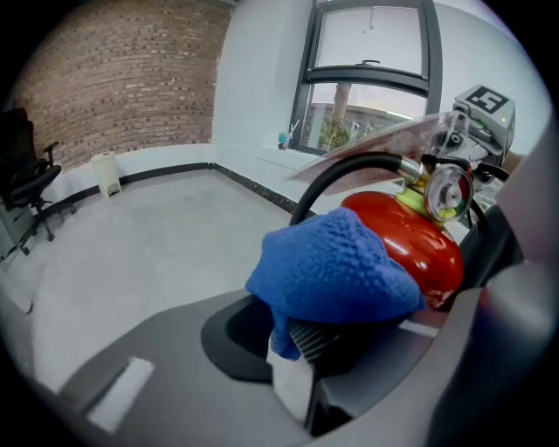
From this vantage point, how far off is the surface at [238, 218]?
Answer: Looks like 75.4 cm.
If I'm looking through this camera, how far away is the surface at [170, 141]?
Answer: Close to 115.3 cm.
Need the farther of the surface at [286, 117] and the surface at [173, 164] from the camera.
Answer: Farther: the surface at [173, 164]
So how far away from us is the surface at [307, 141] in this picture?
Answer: That's 102.0 cm.
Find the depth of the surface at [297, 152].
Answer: Its depth is about 90.8 cm.
